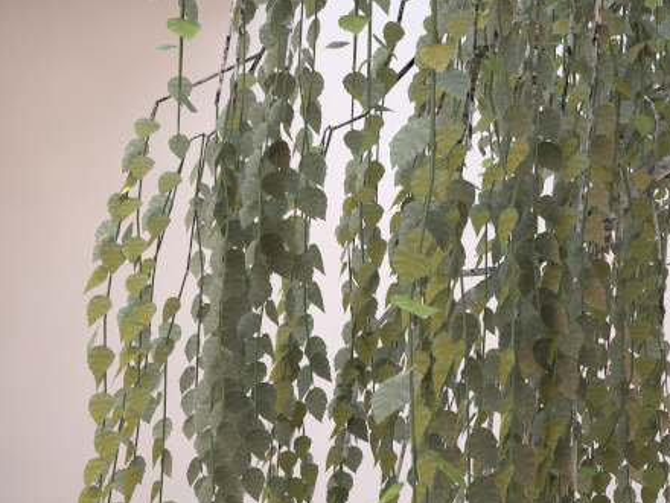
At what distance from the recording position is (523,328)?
0.79 m

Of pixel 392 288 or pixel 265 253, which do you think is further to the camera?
pixel 392 288

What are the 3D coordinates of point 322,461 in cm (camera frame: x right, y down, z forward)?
(-2, 63, 395)

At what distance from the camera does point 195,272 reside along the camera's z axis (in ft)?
3.62

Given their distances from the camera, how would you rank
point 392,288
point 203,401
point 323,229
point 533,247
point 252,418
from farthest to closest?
point 323,229 → point 392,288 → point 203,401 → point 252,418 → point 533,247

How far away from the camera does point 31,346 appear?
4.36 metres

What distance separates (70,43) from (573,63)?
365 cm

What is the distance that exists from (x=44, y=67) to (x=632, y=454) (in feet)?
12.1

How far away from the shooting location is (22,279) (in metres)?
4.42

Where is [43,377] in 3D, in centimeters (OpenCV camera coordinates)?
(-87, 40, 433)

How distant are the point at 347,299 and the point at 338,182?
9.40 ft

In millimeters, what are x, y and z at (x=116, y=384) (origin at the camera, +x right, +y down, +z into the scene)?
(-644, 419, 4236)

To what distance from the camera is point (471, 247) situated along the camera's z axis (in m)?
3.90

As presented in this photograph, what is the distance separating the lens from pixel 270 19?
0.95 meters

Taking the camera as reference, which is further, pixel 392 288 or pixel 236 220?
pixel 392 288

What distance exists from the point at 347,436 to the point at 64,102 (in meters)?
3.56

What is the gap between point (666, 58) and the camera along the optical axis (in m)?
1.83

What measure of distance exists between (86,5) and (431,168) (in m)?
3.91

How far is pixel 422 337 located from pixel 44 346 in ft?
12.0

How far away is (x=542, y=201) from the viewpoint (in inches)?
30.6

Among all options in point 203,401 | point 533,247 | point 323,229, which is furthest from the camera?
point 323,229

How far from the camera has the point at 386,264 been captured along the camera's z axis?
3.99 metres

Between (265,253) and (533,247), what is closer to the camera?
(533,247)
